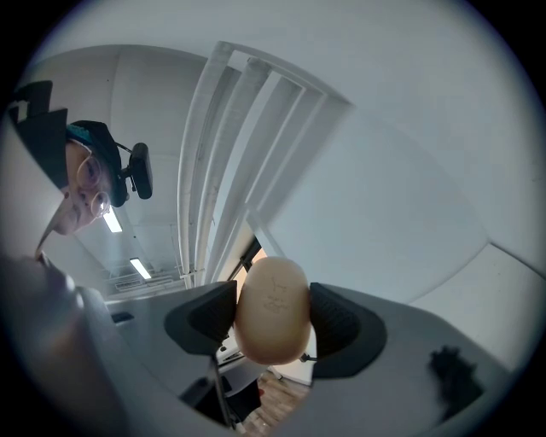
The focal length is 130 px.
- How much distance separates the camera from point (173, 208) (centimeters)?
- 220.8 centimeters
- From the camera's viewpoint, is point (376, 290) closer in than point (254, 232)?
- yes
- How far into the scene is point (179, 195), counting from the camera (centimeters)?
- 82.3 centimeters
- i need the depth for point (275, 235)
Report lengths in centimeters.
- 91.9 centimeters
